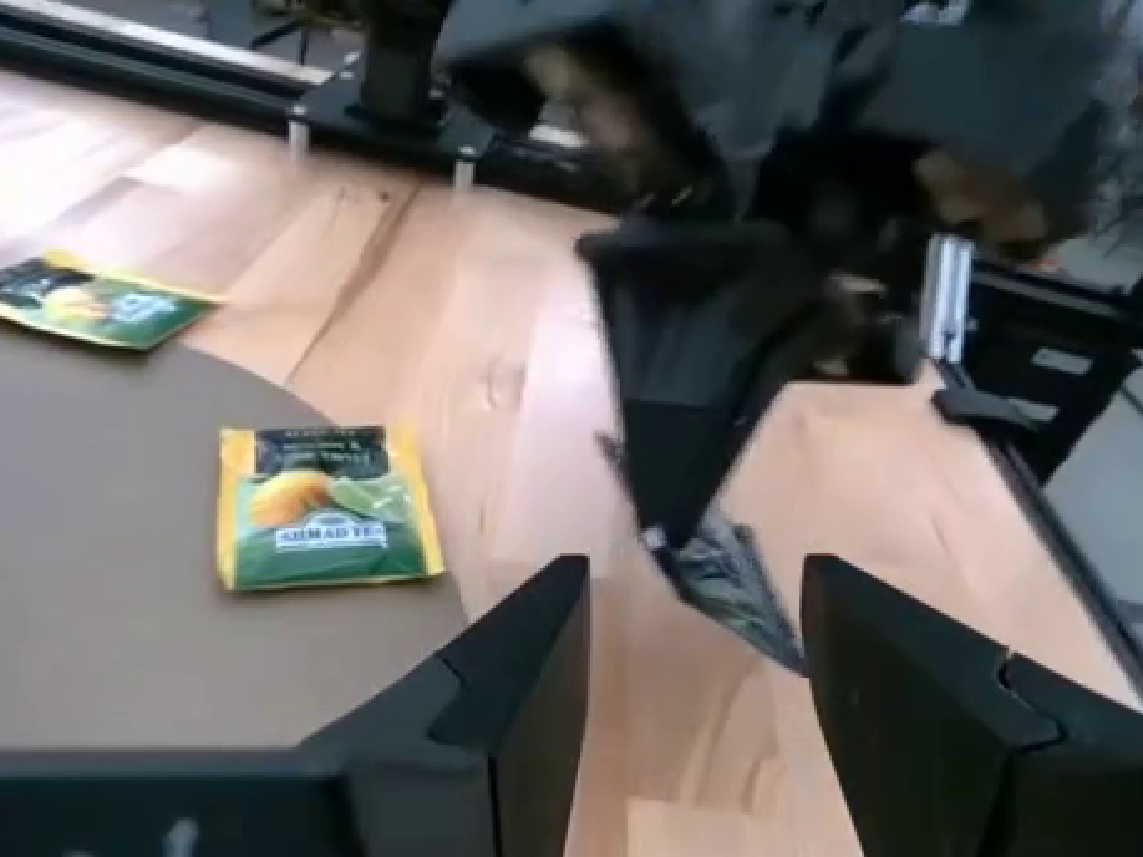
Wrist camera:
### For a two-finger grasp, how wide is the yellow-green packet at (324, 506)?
6.4 centimeters

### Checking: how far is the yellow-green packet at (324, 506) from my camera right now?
25.6 centimeters

